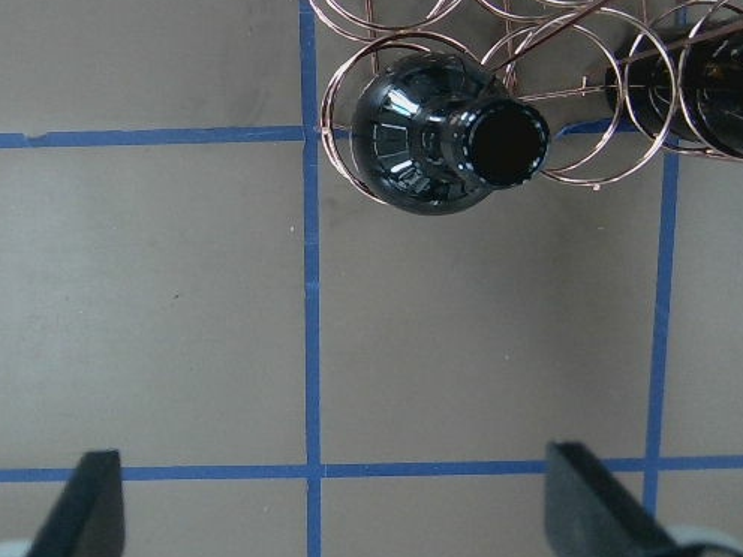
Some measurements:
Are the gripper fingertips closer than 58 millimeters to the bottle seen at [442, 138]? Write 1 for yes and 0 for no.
0
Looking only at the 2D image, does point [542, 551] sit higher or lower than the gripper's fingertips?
lower
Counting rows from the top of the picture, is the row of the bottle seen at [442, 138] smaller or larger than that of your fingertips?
smaller
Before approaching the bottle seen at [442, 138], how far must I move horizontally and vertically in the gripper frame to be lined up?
44 millimeters right / 74 millimeters up
